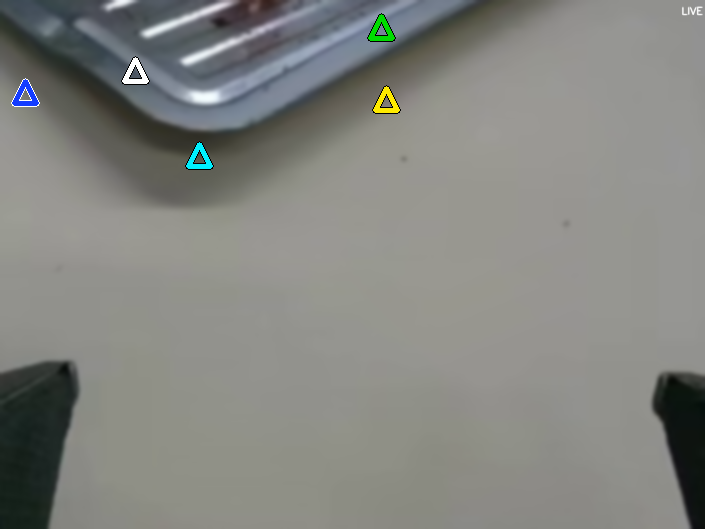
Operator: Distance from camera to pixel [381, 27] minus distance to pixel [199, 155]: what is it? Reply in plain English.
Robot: The gap is 3 centimeters.
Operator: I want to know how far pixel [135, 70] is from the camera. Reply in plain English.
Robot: Approximately 18 centimeters.
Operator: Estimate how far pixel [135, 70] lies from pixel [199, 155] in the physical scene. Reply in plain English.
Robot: That's roughly 2 centimeters.
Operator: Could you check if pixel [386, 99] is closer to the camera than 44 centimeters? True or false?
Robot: True
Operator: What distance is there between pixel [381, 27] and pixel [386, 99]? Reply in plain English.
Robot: Looks like 2 centimeters.
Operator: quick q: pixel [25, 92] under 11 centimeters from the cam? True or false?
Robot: False
